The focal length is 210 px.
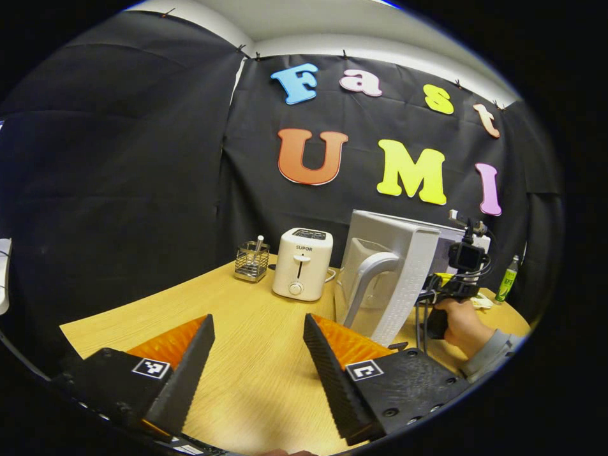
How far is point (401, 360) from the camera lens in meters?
0.071

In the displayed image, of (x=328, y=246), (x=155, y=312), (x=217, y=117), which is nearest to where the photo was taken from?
(x=155, y=312)

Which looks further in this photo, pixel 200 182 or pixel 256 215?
pixel 256 215

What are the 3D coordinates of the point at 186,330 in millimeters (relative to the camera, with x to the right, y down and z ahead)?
(-72, 76, 99)

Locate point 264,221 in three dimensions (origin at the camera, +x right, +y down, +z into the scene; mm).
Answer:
(-170, -32, 868)

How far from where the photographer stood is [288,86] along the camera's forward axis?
831 mm

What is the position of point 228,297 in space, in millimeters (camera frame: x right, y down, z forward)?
(-160, 173, 396)

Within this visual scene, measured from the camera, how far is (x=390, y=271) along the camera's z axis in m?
0.171

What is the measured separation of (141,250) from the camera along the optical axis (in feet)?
1.917

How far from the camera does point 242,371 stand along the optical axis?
19.2cm

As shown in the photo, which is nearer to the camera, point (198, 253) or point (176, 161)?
point (176, 161)

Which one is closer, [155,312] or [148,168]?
[155,312]

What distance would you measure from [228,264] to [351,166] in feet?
2.166

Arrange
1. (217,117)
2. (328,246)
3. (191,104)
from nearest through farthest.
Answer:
1. (328,246)
2. (191,104)
3. (217,117)

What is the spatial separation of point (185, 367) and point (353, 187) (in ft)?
2.818

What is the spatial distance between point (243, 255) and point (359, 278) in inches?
15.05

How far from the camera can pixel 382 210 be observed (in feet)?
2.695

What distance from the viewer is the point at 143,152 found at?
52.6cm

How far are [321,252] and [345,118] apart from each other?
0.768 meters

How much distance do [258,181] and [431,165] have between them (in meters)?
0.812

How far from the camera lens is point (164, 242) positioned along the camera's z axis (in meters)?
0.660

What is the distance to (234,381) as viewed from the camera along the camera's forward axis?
17.0 centimetres

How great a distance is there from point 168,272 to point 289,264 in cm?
59.6
